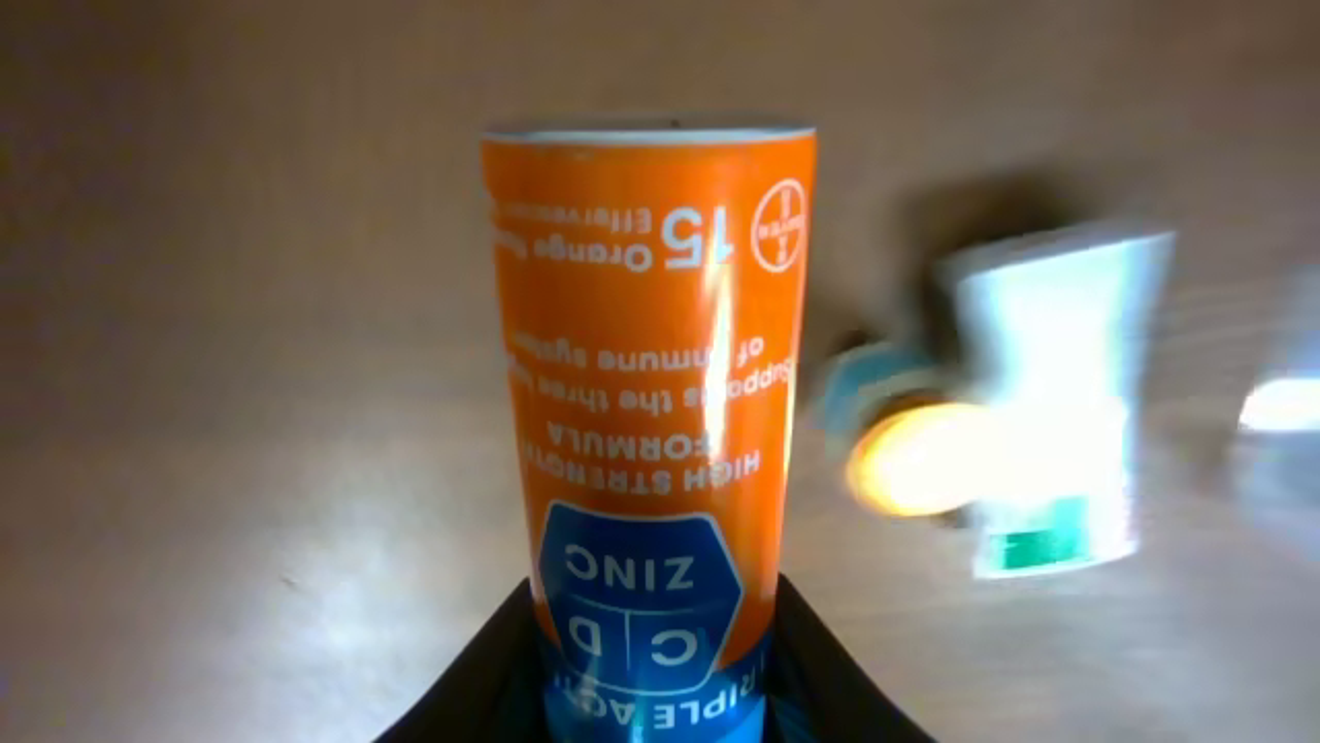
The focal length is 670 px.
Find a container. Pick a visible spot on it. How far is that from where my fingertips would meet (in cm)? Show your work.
Where the fingertips would meet: at (657, 610), depth: about 9.5 cm
Container: at (652, 207), depth: about 5.4 cm
Forward = object depth - fingertip depth = 5.4 - 9.5 = -4.1 cm
Right of the fingertips: about 0.0 cm
Down from the fingertips: about -4.7 cm
Distance = sqrt(forward^2 + right^2 + down^2) = sqrt((-4.1)^2 + 0.0^2 + (-4.7)^2) = 6.2 cm
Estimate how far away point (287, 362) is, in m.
0.239
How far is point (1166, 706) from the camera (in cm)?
31.7
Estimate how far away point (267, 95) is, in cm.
20.6
